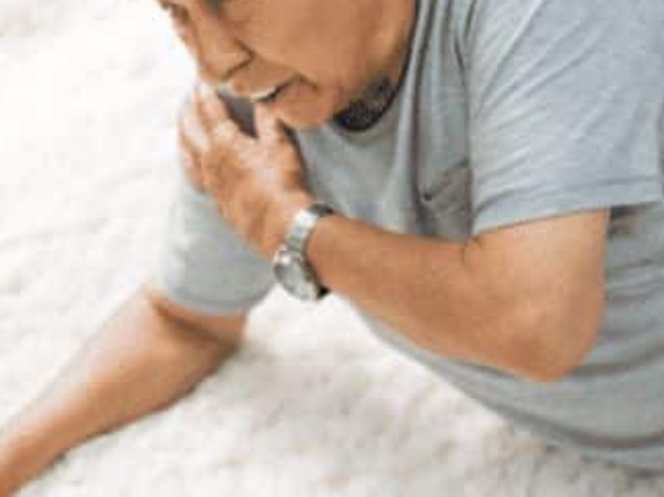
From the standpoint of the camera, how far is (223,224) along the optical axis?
1.27m

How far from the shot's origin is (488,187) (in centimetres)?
102

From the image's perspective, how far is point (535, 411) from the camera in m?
1.33

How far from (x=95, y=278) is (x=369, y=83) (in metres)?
0.63

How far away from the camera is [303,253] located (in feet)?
3.56

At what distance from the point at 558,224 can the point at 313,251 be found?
6.8 inches

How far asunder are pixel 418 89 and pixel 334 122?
81 mm

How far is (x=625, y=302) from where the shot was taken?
1.18 metres

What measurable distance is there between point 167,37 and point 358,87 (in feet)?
2.95

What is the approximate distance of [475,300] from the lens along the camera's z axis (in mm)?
1054

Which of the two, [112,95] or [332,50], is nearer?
[332,50]

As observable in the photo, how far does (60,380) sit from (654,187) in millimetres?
663

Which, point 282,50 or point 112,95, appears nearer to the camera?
point 282,50

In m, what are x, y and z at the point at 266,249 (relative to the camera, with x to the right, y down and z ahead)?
(-0.04, 0.00, 1.11)

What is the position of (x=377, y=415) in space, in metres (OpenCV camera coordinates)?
(0.04, 0.16, 1.51)

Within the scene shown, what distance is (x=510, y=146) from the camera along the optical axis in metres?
1.01

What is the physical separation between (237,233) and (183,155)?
8cm

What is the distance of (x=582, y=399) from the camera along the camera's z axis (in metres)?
1.28

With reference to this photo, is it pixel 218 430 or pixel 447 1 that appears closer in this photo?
pixel 447 1

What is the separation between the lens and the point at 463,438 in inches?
58.5

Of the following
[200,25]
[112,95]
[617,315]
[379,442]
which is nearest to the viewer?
[200,25]

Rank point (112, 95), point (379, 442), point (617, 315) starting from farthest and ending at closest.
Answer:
point (112, 95)
point (379, 442)
point (617, 315)

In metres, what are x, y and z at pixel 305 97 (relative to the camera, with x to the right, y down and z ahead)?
(-0.02, -0.10, 1.07)
